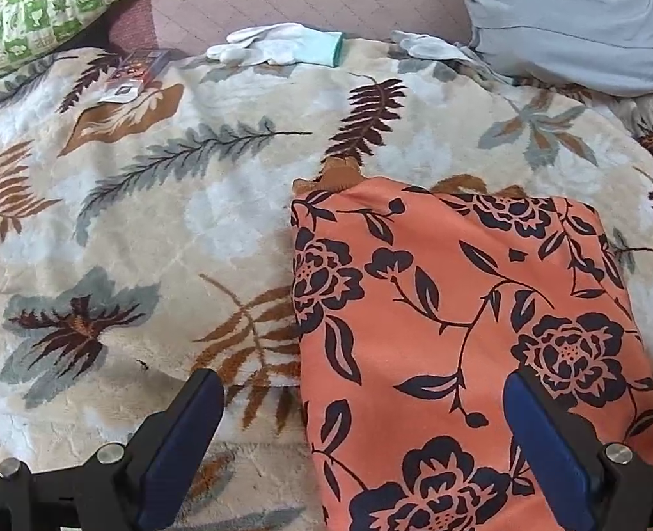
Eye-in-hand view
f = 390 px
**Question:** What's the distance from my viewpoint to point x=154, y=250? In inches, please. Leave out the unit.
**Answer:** 11.8

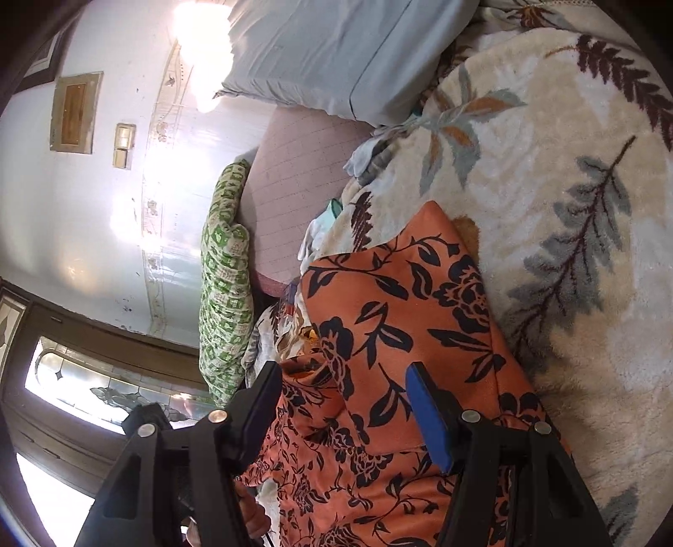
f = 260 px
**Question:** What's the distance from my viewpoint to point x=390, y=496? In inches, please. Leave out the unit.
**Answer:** 6.5

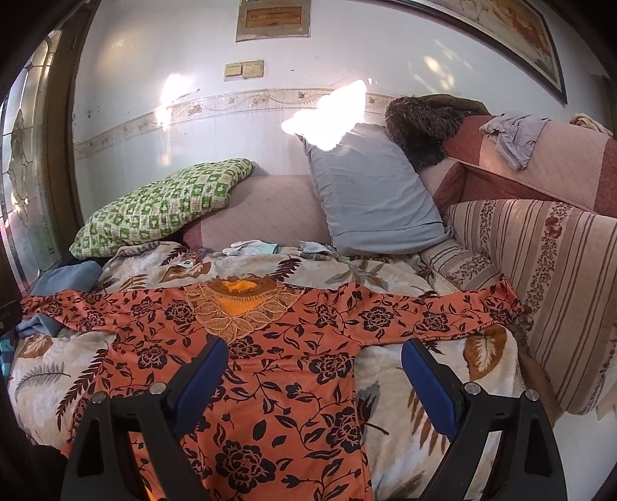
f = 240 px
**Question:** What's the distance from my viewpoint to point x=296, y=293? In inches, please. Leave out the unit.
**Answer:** 21.8

